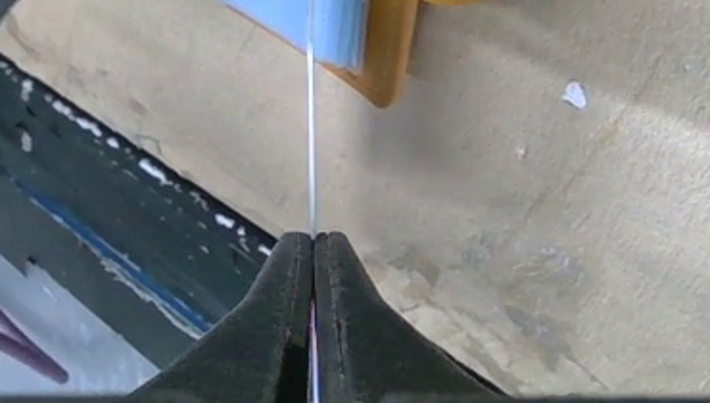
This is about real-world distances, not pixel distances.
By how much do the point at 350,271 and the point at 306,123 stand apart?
11.6 centimetres

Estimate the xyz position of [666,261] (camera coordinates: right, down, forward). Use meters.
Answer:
(0.066, 0.013, 0.180)

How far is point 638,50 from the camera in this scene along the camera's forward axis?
0.160 m

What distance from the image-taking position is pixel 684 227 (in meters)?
0.173

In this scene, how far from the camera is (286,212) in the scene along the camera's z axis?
0.259m

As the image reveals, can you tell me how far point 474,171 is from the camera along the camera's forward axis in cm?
20.2

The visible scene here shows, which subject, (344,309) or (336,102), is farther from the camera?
(336,102)

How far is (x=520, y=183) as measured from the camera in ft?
0.637

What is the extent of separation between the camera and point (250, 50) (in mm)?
231

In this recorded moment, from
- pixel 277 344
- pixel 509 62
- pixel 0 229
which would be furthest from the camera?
pixel 0 229

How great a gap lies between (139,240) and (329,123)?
0.436ft

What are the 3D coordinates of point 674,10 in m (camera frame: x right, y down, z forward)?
(0.058, -0.035, 0.151)

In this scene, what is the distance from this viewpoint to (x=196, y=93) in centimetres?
25.9

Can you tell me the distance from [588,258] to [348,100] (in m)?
0.071

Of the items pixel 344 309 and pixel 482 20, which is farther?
pixel 482 20

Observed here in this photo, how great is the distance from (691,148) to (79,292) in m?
0.293

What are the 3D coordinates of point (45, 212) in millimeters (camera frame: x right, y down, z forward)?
(-135, 4, 359)

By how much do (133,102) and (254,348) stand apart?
0.692 ft

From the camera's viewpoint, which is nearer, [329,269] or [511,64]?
[329,269]

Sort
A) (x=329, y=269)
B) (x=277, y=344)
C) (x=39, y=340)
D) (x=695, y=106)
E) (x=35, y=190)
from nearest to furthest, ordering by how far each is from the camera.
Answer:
(x=277, y=344), (x=329, y=269), (x=695, y=106), (x=35, y=190), (x=39, y=340)

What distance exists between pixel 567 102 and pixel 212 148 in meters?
0.129

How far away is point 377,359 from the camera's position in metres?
0.089

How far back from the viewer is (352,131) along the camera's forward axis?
222mm
